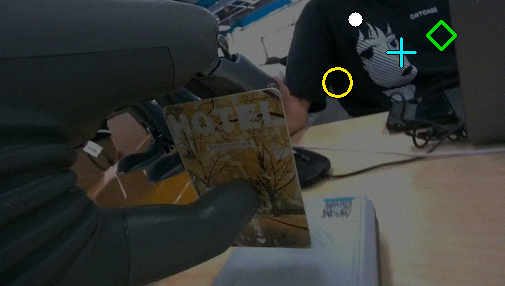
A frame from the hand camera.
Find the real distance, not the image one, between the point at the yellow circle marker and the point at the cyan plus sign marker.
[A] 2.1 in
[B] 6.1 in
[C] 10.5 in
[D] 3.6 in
B
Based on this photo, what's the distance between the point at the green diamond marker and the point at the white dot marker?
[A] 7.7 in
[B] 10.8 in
A
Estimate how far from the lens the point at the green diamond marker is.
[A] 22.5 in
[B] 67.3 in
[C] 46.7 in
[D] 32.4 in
A
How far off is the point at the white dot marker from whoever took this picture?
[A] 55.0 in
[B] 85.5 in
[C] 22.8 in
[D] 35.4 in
C
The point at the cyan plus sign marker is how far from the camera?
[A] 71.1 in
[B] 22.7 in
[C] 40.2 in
B
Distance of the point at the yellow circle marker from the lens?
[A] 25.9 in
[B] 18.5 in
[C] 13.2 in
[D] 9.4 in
A
